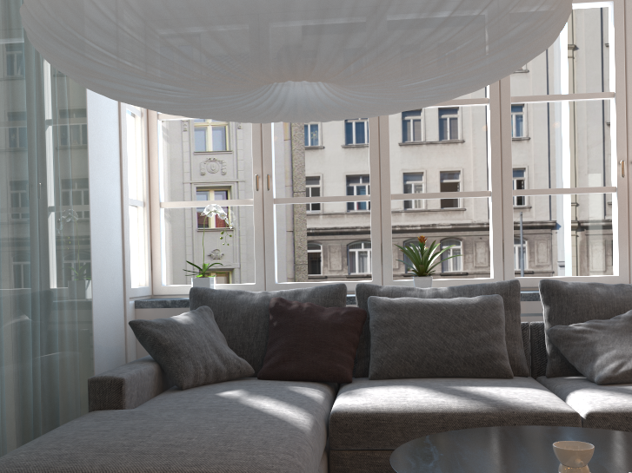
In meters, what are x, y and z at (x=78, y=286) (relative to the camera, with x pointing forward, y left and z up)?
(3.49, 1.09, -0.23)

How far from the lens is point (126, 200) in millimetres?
4167

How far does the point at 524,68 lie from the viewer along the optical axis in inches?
2219

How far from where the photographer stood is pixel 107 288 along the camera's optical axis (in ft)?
12.6

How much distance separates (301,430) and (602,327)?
5.64 ft

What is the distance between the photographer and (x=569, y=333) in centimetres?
357

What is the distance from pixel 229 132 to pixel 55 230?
60261 millimetres

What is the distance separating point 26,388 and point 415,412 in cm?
151

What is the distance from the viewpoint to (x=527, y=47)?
6.60ft

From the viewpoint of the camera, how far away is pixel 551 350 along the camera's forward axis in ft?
12.1

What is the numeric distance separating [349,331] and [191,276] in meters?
60.2

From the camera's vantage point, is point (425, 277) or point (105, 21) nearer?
point (105, 21)

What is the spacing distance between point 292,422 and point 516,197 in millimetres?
55779

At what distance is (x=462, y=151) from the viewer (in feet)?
190

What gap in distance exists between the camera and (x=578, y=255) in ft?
171

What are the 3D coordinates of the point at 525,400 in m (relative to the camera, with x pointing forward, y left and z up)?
(3.02, -0.82, -0.65)

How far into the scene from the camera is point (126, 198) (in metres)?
4.17

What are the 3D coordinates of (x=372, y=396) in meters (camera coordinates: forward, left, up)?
(3.15, -0.23, -0.66)

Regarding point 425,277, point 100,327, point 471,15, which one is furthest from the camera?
point 425,277

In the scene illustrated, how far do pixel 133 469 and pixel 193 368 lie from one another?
1341 mm

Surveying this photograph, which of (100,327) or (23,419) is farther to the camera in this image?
(100,327)

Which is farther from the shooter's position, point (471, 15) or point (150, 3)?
point (471, 15)

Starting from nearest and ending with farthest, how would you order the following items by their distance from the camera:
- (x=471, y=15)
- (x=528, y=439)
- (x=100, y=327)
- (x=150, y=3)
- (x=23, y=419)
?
(x=150, y=3), (x=471, y=15), (x=528, y=439), (x=23, y=419), (x=100, y=327)
